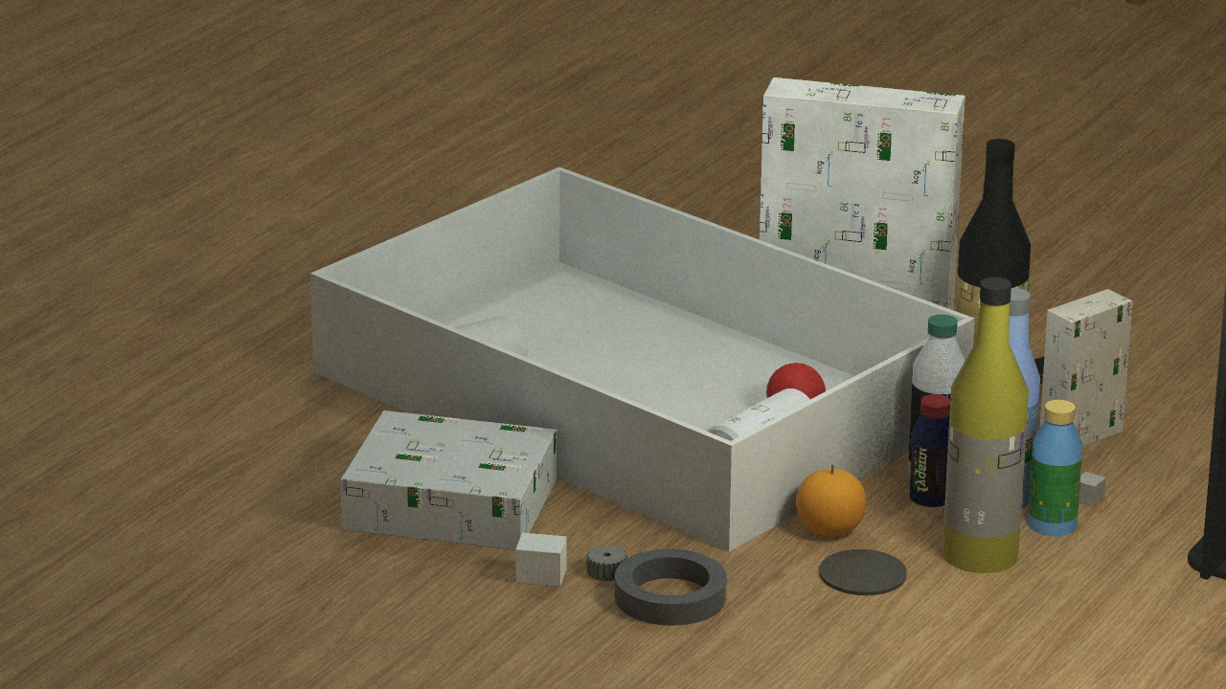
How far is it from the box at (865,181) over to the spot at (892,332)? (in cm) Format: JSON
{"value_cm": 18}
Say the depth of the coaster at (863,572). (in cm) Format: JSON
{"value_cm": 372}
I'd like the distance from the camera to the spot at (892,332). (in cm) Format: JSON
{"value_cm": 406}
